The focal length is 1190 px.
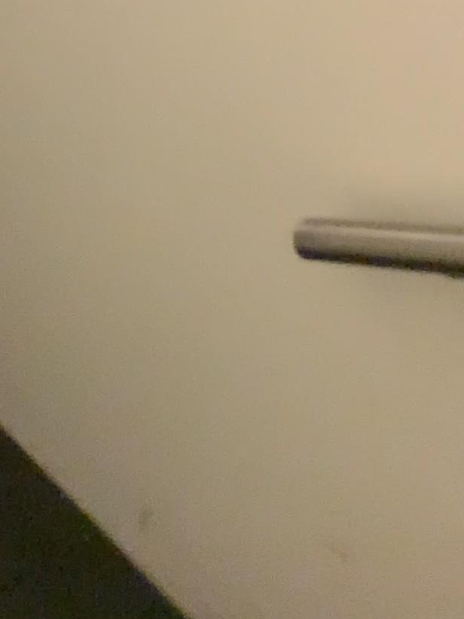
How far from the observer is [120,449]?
1873 mm

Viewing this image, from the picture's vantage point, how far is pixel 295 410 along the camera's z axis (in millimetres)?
1470

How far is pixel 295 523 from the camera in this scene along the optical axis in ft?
5.27

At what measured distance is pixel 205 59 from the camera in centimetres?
127

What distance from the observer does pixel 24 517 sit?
6.92 feet

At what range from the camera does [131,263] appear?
159 cm

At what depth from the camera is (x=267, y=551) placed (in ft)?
5.57

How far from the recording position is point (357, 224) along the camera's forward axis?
1.13 m

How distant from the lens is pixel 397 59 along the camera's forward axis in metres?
1.08
